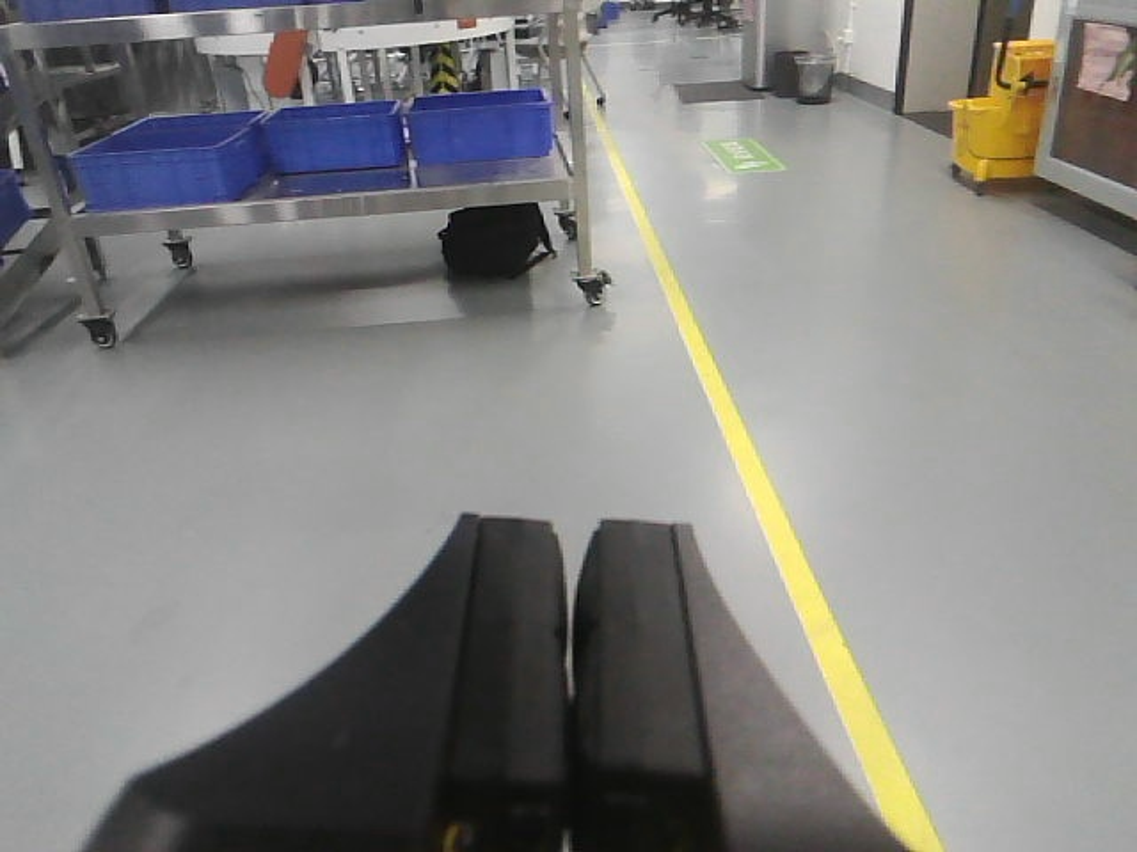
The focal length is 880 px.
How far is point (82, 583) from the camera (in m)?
1.56
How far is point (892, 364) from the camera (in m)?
2.12
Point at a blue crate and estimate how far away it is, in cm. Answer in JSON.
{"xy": [167, 160], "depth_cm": 232.6}
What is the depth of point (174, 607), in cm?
148.3
